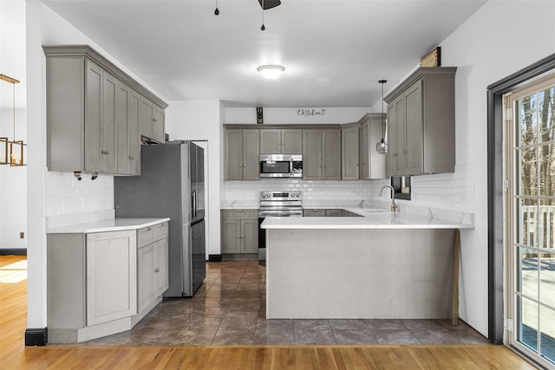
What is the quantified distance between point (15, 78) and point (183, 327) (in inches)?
177

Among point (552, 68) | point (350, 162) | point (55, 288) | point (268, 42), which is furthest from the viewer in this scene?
point (350, 162)

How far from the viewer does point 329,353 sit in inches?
120

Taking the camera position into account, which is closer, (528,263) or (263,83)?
(528,263)

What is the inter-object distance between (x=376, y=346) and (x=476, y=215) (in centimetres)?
142

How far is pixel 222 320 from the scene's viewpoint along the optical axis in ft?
12.6

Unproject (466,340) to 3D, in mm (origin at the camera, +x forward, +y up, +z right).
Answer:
(3287, -1281, 1547)

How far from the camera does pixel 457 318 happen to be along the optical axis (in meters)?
3.68

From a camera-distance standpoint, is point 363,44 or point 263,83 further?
point 263,83

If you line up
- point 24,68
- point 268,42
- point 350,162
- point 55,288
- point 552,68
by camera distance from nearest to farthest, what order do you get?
point 552,68 < point 55,288 < point 268,42 < point 24,68 < point 350,162

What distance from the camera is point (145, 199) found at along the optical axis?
455 cm

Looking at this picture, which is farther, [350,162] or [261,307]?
[350,162]

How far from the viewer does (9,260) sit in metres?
7.12

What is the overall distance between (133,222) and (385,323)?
262cm

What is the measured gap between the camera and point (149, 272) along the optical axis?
3.96 metres

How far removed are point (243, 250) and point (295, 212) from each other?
3.71ft

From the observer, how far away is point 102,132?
357 centimetres

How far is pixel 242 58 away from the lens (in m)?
4.71

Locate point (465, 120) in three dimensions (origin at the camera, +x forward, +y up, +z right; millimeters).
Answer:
(3658, 586, 1714)

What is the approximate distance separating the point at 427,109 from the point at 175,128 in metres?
4.49

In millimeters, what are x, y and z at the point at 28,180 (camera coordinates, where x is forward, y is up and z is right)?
(3258, 35, -2027)

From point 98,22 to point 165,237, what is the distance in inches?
88.5

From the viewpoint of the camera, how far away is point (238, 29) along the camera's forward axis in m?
3.86
